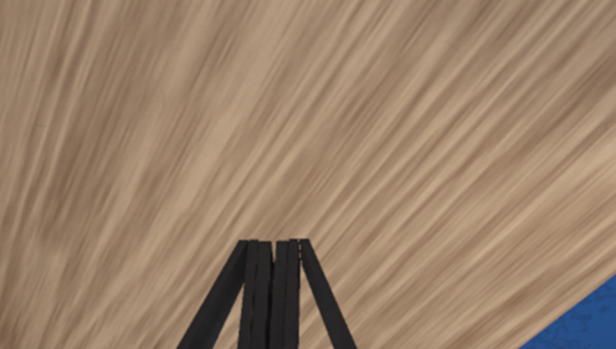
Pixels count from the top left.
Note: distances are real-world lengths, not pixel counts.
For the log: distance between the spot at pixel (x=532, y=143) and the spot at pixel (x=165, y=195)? about 6.9 inches
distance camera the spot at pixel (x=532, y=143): about 11.9 inches
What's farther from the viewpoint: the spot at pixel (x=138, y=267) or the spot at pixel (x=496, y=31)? the spot at pixel (x=138, y=267)
